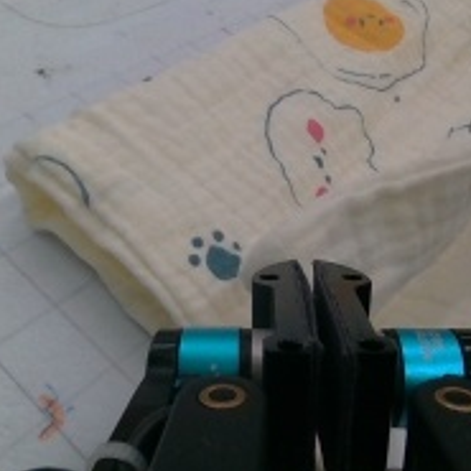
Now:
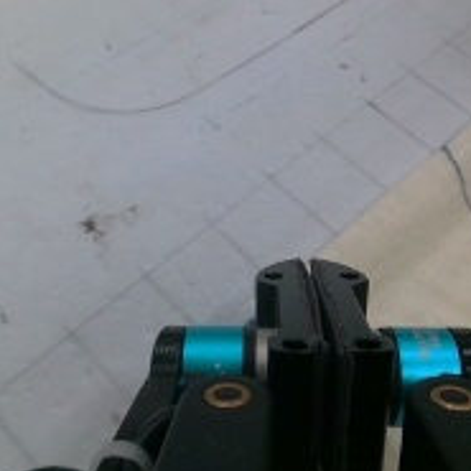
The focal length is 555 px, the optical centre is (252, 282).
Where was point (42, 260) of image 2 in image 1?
[10, 85]
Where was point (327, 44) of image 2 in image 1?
[200, 2]
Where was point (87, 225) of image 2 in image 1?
[38, 72]
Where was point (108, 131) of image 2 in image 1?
[55, 33]
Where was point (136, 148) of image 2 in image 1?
[72, 42]
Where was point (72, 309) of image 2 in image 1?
[27, 105]
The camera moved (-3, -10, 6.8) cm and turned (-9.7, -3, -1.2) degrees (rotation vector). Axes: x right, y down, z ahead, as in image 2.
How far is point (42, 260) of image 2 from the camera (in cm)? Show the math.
Match in image 1: (10, 85)
Lens distortion: small
Without the rotation = (10, 85) rotated by (9.7, 3, 1.2) degrees = (32, -28)
Disparity in y = -28 - 260 = -288 px
Pixels from centre = -28 - 282 = -310 px
Depth = (focal length * move down - pixels from centre * move ahead) / disparity = (555 * (-10) - (-310) * 6.8) / (-288) = (-5550 - (-2108)) / (-288) = -3442 / (-288) = 12.0 cm
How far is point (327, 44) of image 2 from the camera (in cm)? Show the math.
Match in image 1: (200, 2)
Lens distortion: small
Without the rotation = (200, 2) rotated by (9.7, 3, 1.2) degrees = (233, -128)
Disparity in y = -128 - 44 = -172 px
Pixels from centre = -128 - 282 = -410 px
Depth = (focal length * move down - pixels from centre * move ahead) / disparity = (555 * (-10) - (-410) * 6.8) / (-172) = (-5550 - (-2788)) / (-172) = -2762 / (-172) = 16.1 cm
